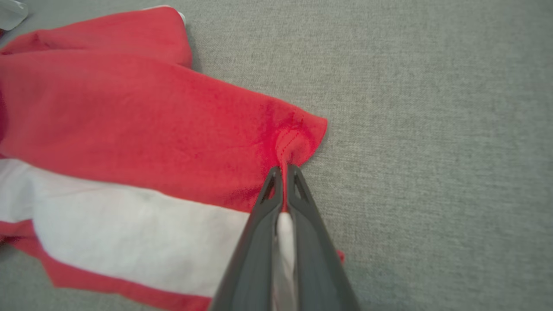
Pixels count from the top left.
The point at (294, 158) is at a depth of 106 mm.
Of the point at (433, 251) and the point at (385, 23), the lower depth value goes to the point at (433, 251).
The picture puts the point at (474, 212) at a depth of 87 mm.
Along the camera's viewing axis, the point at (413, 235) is 89 mm out.
